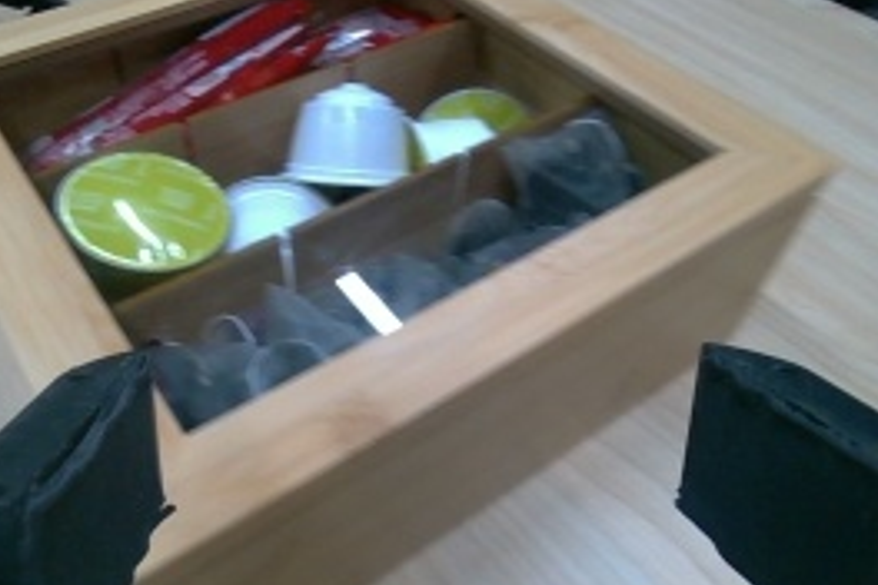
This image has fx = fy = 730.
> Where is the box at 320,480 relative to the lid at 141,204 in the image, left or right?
Right.
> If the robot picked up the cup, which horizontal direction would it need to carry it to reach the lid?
Left.
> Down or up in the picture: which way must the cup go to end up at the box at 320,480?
Down.
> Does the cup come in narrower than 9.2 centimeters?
Yes.
